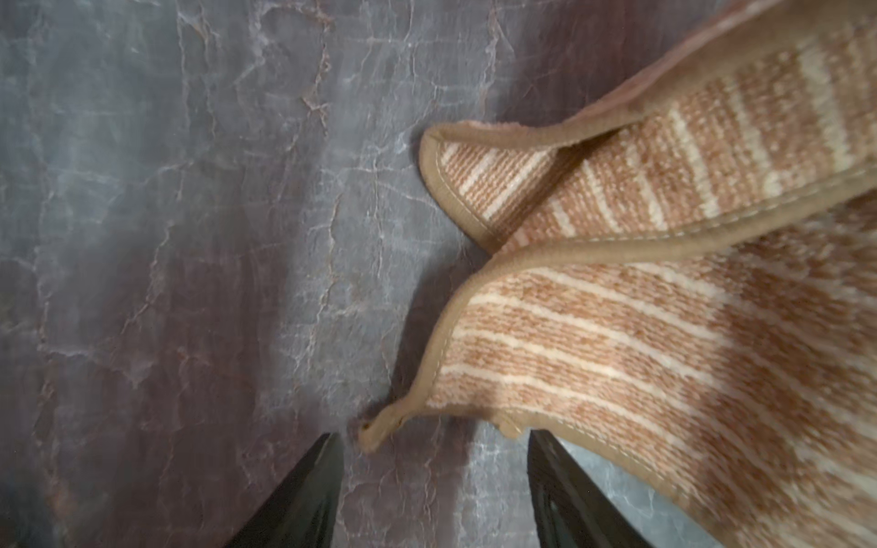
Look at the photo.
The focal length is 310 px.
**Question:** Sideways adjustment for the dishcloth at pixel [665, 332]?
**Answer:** right: 8.0 centimetres

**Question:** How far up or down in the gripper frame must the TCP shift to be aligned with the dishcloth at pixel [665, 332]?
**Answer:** up: 2.2 centimetres

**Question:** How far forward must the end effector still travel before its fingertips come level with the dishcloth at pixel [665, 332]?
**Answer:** around 2.4 centimetres

